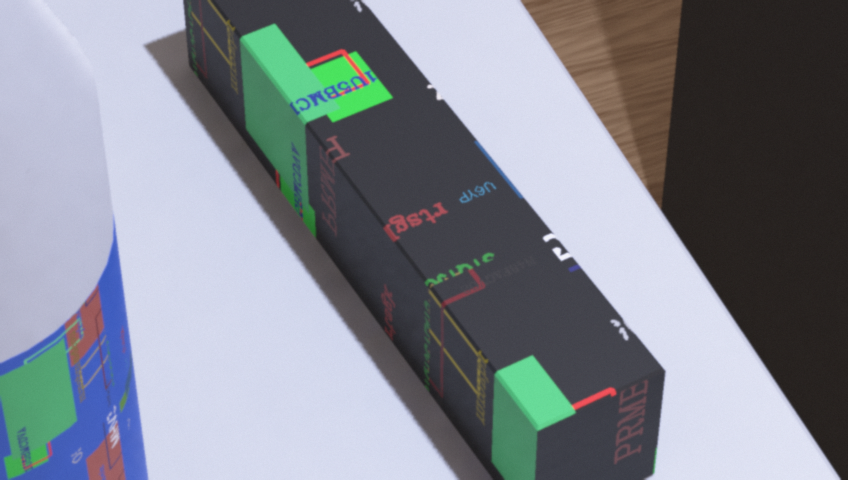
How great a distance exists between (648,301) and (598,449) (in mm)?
74

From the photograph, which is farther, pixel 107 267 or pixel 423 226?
pixel 423 226

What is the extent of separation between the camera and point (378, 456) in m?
0.682

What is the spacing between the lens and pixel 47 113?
19.25 inches

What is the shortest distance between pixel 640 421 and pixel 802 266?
931 mm

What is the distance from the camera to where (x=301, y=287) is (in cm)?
72.1

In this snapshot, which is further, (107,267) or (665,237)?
(665,237)

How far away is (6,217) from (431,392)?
0.227 m

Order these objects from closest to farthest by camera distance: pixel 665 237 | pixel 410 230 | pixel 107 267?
1. pixel 107 267
2. pixel 410 230
3. pixel 665 237

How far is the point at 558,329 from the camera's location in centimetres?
65.4

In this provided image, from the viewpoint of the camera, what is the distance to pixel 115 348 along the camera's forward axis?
0.545 m

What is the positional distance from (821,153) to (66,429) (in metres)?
1.009

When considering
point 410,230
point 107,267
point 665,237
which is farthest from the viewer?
point 665,237

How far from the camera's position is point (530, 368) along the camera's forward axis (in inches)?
25.42

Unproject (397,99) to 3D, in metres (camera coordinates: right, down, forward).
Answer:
(-0.007, -0.038, 0.707)

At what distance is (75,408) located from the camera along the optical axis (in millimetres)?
536

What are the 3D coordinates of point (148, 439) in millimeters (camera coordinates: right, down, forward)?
(-72, 52, 686)

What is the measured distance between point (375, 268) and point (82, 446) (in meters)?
0.164

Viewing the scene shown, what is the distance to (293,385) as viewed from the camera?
698 millimetres

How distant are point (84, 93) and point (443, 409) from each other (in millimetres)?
213

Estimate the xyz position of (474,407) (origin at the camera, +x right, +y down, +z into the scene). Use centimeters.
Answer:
(1.3, 4.3, 66.8)

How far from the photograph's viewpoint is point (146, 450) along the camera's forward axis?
2.243 ft

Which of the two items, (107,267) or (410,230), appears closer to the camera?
(107,267)
